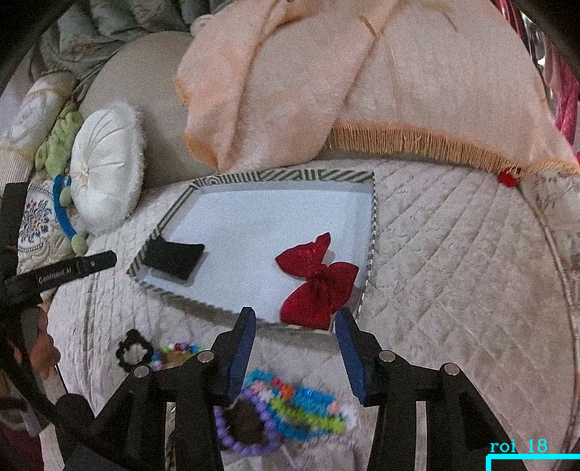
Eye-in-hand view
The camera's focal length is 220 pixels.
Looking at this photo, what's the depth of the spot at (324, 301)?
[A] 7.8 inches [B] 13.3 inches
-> A
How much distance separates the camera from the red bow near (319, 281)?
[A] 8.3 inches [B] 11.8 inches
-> A
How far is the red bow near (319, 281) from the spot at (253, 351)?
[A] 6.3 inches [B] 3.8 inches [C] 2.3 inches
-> B
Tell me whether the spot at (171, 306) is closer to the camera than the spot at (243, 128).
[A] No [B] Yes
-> B
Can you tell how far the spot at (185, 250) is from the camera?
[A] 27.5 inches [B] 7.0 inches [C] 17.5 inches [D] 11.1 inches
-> D
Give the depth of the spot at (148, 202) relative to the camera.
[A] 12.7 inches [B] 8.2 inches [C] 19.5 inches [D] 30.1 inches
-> C
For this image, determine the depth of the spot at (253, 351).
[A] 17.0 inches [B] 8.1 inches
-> B
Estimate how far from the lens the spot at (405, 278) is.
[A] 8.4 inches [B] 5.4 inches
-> A
